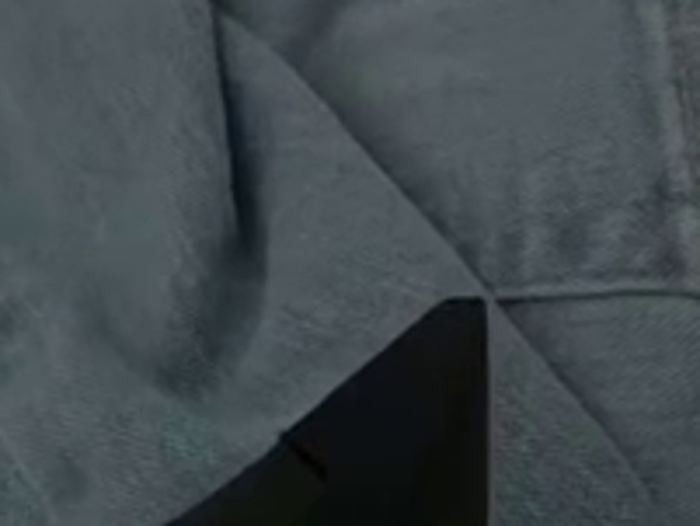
Q: What's the distance between the surface at (437, 50) and the surface at (196, 245)? Measure in millimeters. Answer in JSON.
A: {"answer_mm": 48}
Q: What's the distance between the surface at (524, 311) and the surface at (287, 57)? Measure in millimeters. Answer in JSON.
A: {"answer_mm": 62}
Q: What's the distance between the surface at (555, 109) and the surface at (120, 492)? Measure in millimeters. Answer in JSON.
A: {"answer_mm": 81}
Q: Say whether the surface at (120, 492) is located less than 100 mm from the camera that shot this. Answer in JSON.
A: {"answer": false}
